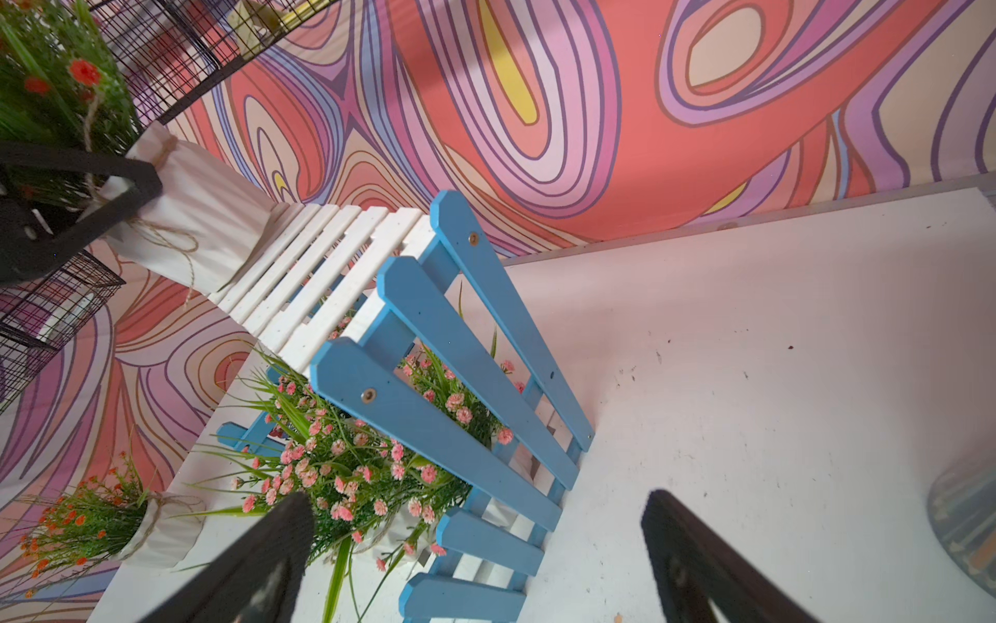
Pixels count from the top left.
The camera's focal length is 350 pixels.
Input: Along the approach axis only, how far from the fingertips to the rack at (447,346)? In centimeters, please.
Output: approx. 8.4 cm
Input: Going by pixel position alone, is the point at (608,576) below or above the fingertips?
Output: below
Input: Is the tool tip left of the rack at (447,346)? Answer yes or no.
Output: no
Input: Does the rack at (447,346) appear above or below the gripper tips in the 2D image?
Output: above
